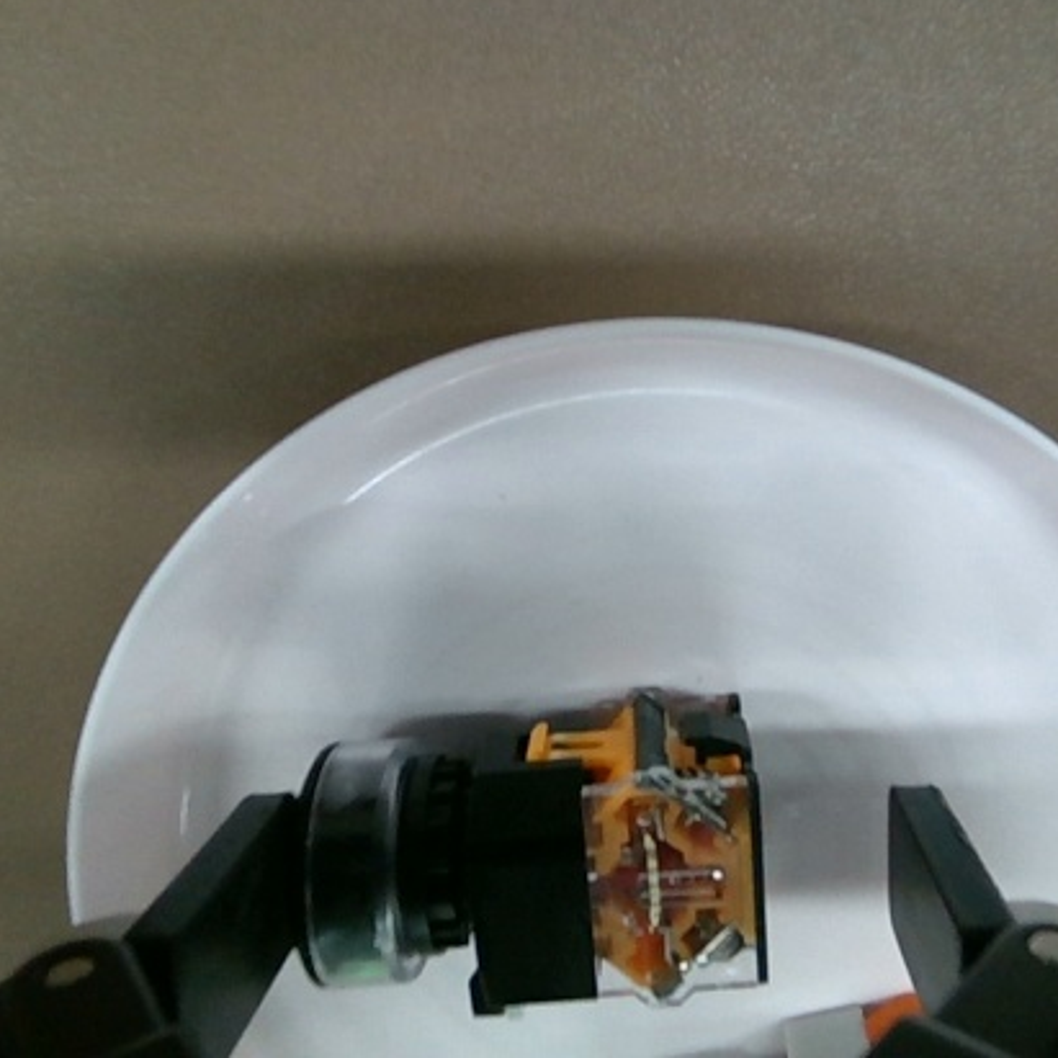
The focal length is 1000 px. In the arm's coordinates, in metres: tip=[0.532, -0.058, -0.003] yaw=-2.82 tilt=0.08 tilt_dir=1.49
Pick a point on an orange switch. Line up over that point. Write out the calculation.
Orange switch: pixel (565, 868)
Going straight down, the gripper lands at: (593, 806)
Gap right in the image: about -0.002 m
Gap up in the image: about 0.005 m, ignoring height (the point only appears below the landing spot because of the viewpoint)
Image right, in the arm's axes = (cos(yaw), sin(yaw)) = (cos(-2.82), sin(-2.82)) = (-0.949, -0.316)
Image up, in the arm's axes = (-sin(yaw), cos(yaw)) = (0.316, -0.949)
Move = gap right * image right + gap up * image up = -0.002 * (-0.949, -0.316) + 0.005 * (0.316, -0.949) = (0.003, -0.004) m
New position = tip + move = (0.532, -0.058) + (0.003, -0.004) = (0.535, -0.062) m
Distance to move = sqrt(0.003^2 + (-0.004)^2) = 0.005 m
Already lined up (within 0.02 m)? 0.005 < 0.02, so yes
